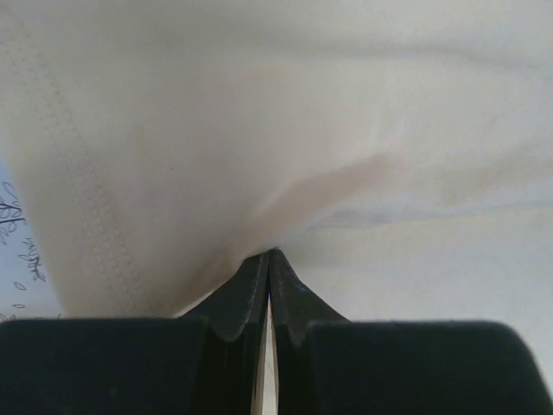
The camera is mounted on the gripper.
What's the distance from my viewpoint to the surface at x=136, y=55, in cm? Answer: I'd estimate 11.8 centimetres.
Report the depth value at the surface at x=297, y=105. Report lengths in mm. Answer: Maybe 124 millimetres.
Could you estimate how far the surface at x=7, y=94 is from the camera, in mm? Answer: About 123 millimetres.
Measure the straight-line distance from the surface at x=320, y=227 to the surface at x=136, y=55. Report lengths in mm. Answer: Estimated: 88 millimetres.
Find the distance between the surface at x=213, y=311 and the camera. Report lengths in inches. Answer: Around 3.2 inches.
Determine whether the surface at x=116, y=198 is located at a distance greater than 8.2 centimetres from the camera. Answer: yes
